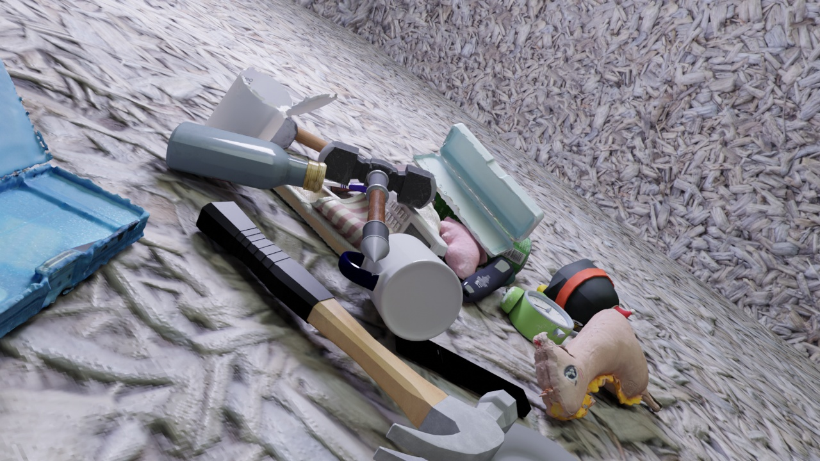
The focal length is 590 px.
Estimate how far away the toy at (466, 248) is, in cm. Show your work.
Opposite edges: (440, 222), (476, 268)
Physical size ≈ 8.4 cm
Size in pixels = sqrt((476 - 440)^2 + (268 - 222)^2) = 58 px
Depth = focal length * physical size / size in pixels = 590 * 8.4 / 58 = 85.4 cm
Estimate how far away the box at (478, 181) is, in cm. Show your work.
Opposite edges: (445, 137), (528, 236)
Physical size ≈ 19.0 cm
Size in pixels = sqrt((528 - 445)^2 + (236 - 137)^2) = 129 px
Depth = focal length * physical size / size in pixels = 590 * 19.0 / 129 = 86.9 cm
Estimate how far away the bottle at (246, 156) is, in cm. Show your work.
Opposite edges: (168, 143), (323, 181)
Physical size ≈ 17.5 cm
Size in pixels = sqrt((323 - 168)^2 + (181 - 143)^2) = 160 px
Depth = focal length * physical size / size in pixels = 590 * 17.5 / 160 = 64.5 cm
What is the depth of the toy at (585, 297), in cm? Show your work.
Opposite edges: (578, 260), (627, 317)
Physical size ≈ 11.5 cm
Size in pixels = sqrt((627 - 578)^2 + (317 - 260)^2) = 75 px
Depth = focal length * physical size / size in pixels = 590 * 11.5 / 75 = 90.5 cm
